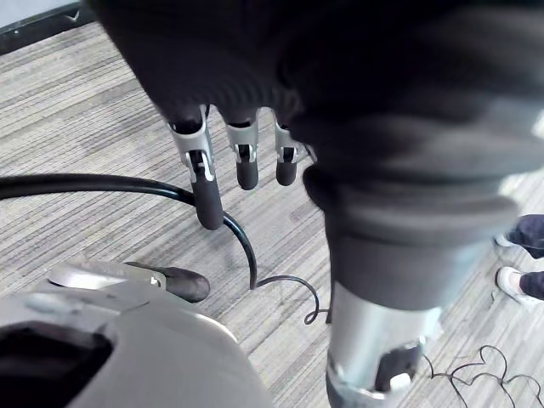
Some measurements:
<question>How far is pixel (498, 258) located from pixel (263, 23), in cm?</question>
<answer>Somewhere around 113.6cm.</answer>
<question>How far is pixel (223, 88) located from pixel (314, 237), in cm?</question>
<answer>Somewhere around 58.9cm.</answer>
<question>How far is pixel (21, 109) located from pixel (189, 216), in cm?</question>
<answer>Somewhere around 35.6cm.</answer>
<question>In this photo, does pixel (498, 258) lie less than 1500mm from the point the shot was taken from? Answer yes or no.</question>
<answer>yes</answer>
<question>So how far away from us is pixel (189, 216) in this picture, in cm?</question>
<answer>Roughly 55.2cm.</answer>
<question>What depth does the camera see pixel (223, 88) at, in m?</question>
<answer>Roughly 0.076m.</answer>
